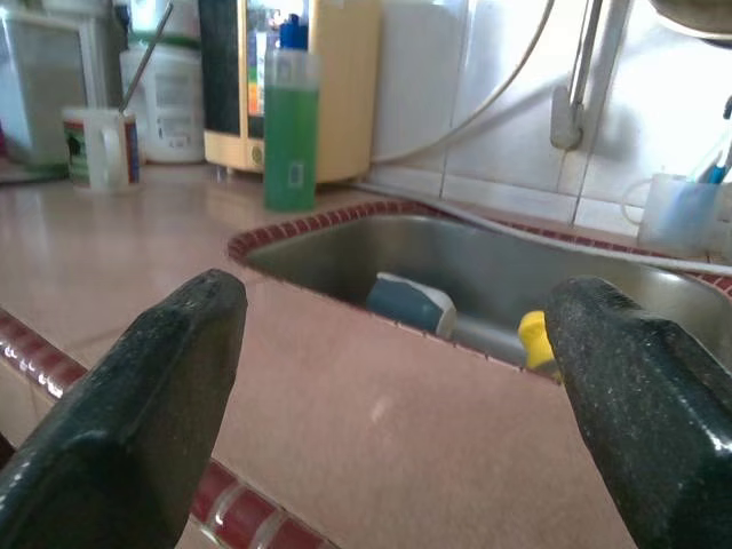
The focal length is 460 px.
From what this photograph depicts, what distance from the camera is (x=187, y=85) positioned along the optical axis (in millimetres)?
726

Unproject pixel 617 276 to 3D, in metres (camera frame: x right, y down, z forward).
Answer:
(0.273, 0.008, 0.499)

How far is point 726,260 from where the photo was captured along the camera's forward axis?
17.69 inches

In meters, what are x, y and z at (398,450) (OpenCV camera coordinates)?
(0.013, 0.072, 0.184)

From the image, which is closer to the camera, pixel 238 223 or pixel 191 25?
pixel 238 223

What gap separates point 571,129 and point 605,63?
97 mm

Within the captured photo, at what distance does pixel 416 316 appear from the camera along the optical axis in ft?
1.787

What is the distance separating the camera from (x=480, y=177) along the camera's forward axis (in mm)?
654

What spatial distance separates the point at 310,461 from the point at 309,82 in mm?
419

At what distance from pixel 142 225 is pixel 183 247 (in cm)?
8.1

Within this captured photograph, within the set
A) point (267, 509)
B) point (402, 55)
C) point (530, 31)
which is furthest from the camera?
point (402, 55)

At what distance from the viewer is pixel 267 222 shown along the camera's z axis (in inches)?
19.08

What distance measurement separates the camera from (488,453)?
186 millimetres

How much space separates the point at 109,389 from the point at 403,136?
685 millimetres

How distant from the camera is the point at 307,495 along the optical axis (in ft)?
0.523

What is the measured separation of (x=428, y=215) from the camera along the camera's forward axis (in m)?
0.618

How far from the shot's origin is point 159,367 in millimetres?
63

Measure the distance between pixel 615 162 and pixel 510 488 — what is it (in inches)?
20.03

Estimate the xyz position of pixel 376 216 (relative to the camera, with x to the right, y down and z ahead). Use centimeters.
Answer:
(1.4, -6.9, 60.7)

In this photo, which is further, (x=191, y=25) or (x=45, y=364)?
(x=191, y=25)

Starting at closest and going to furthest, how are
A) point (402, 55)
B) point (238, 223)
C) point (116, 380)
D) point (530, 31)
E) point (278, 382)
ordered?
point (116, 380)
point (278, 382)
point (238, 223)
point (530, 31)
point (402, 55)

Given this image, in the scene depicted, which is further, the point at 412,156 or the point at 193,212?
the point at 412,156

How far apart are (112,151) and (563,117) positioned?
50.9cm
